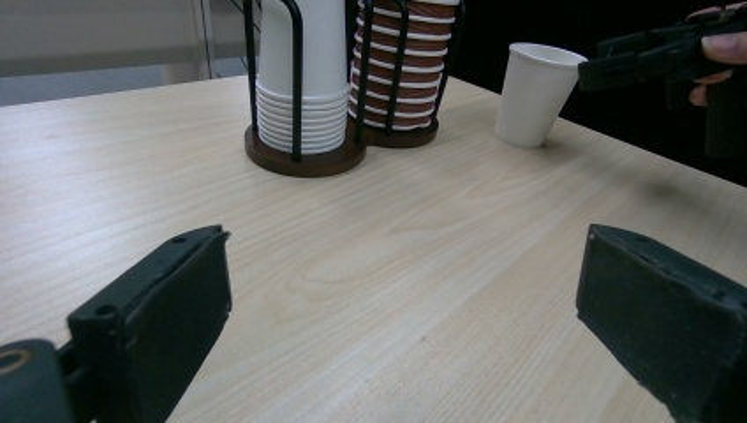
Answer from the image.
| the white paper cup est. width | 60 mm |
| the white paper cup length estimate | 106 mm |
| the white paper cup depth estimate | 366 mm |
